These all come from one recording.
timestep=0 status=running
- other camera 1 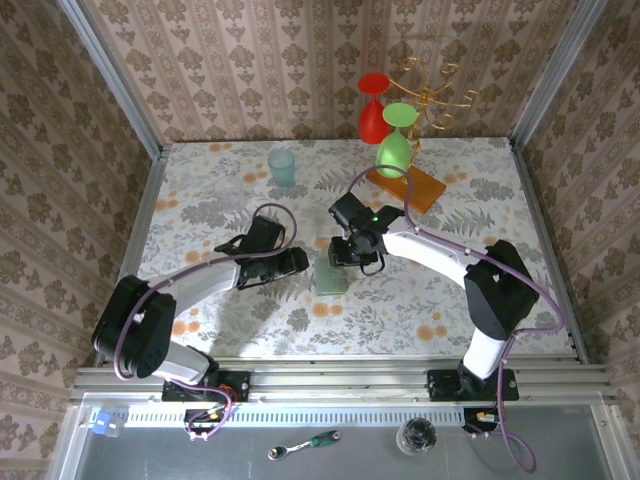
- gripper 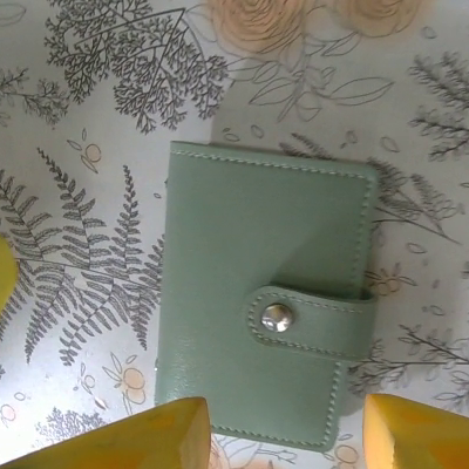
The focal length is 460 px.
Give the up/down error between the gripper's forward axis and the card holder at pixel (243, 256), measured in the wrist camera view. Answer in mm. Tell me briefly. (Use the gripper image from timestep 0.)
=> Just 2 mm up.
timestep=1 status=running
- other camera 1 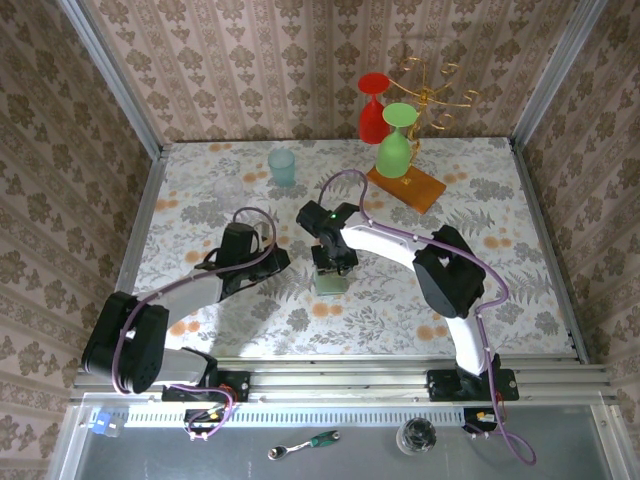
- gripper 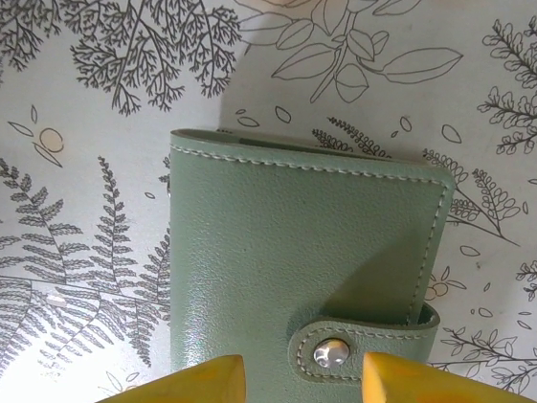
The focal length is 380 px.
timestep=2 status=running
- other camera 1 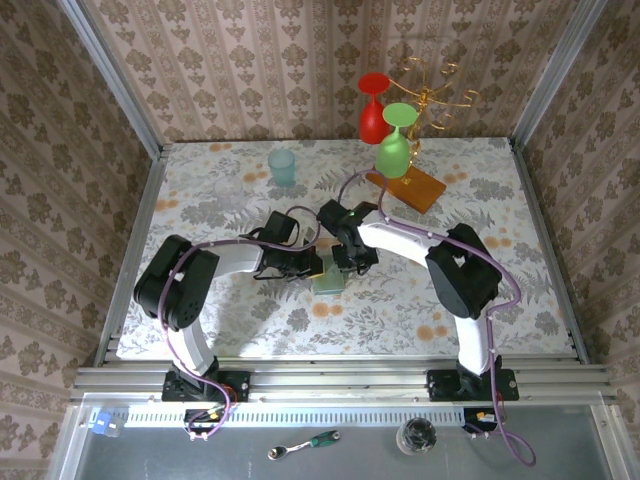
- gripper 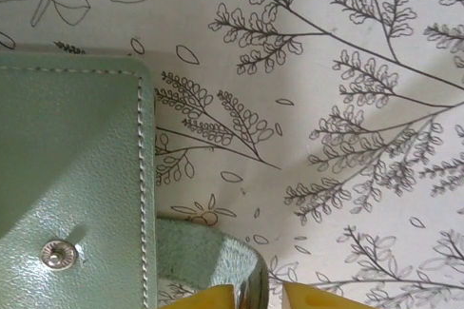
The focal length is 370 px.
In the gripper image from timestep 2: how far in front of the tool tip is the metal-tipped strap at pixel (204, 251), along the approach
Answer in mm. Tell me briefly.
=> Approximately 25 mm.
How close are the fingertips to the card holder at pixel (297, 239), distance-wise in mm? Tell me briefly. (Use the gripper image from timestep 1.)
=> Around 33 mm to the card holder at pixel (297, 239).
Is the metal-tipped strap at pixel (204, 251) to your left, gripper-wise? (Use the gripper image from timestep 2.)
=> yes
